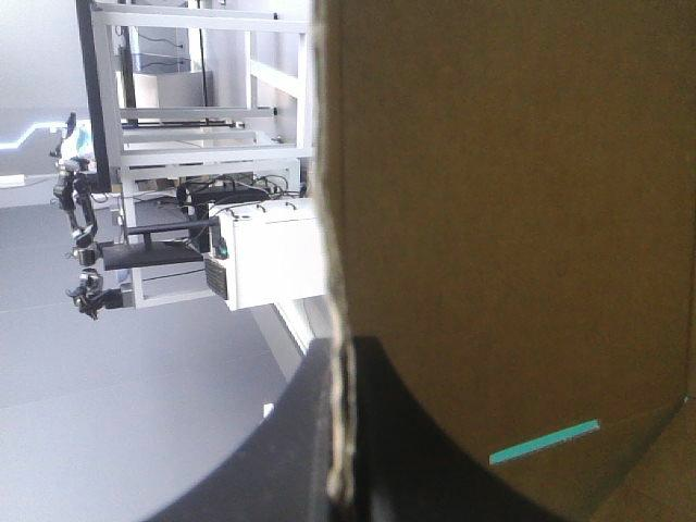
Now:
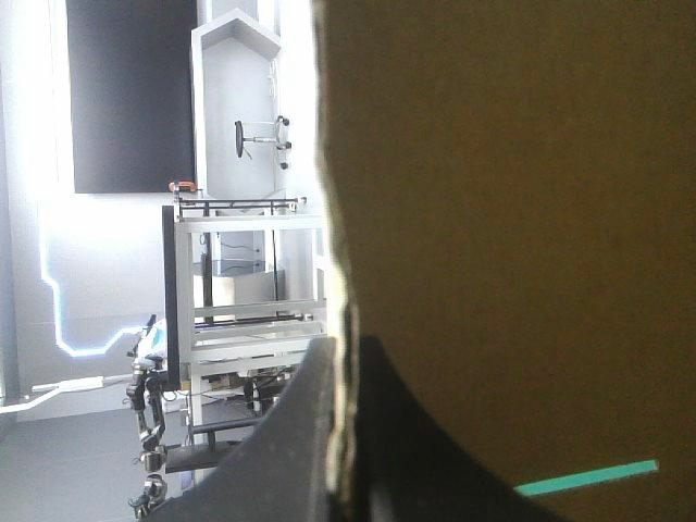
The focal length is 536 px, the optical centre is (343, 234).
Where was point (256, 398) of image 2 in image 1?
[189, 203]
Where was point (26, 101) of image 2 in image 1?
out of view
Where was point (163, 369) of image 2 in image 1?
[90, 171]
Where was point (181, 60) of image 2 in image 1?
out of view
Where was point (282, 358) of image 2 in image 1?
[212, 167]
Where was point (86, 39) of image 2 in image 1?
out of view
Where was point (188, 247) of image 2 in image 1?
[108, 42]
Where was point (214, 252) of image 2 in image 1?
[133, 46]
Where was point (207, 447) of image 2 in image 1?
[143, 247]
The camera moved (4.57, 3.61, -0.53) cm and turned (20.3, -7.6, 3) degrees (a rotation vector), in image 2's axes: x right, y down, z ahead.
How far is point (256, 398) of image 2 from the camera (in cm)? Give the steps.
Same point in image 1: (189, 203)
Lens distortion: small
Without the rotation = (189, 203) rotated by (-20.3, 7.6, -3) degrees = (263, 403)
Shift in x = 263 − 256 = 7 px, too small to triangulate
Estimated depth ≈ 336.4 cm
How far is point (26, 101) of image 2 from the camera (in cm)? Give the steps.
Same point in image 1: out of view, so can't triangulate
Estimated depth ≈ 474.4 cm
